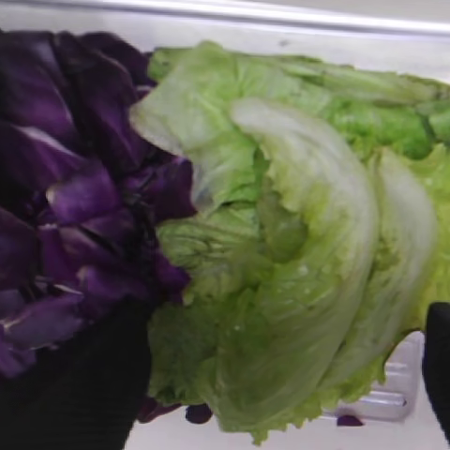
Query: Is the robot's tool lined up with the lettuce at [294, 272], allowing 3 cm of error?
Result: Yep
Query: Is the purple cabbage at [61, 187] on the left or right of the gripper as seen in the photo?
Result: Easy: left.
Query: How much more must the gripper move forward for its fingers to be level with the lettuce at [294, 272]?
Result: About 1.1 cm along the axis.
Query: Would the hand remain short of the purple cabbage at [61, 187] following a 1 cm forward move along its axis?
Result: Yep
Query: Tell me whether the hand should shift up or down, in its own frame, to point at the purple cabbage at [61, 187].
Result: Go up.
